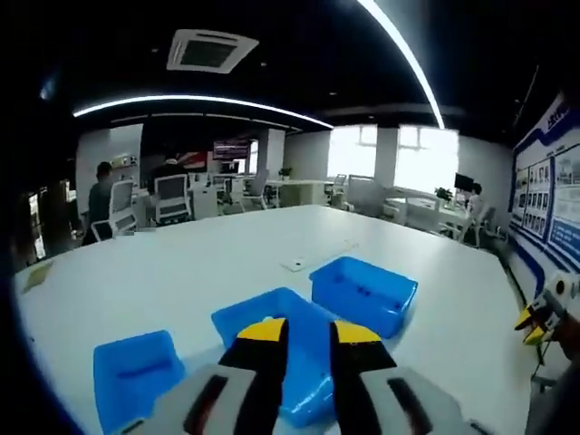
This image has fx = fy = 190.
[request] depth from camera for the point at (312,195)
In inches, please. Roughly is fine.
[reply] 161 inches.
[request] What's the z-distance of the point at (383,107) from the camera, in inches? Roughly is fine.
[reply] 124 inches.
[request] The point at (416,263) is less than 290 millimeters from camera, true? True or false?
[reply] False.
